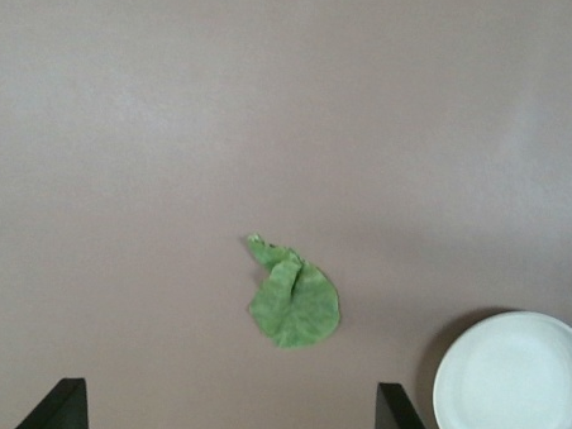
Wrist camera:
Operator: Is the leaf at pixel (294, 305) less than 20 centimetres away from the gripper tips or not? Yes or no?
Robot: No
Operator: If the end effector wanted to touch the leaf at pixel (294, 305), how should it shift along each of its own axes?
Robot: Right by 4.6 centimetres / down by 7.5 centimetres / forward by 41.7 centimetres
